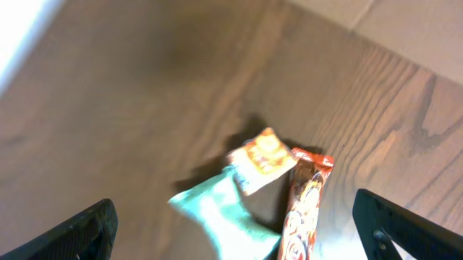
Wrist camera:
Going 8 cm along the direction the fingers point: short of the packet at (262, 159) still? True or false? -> True
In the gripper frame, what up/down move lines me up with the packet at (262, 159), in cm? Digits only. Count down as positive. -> 7.7
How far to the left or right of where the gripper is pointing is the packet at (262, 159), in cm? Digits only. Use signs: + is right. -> 3.9
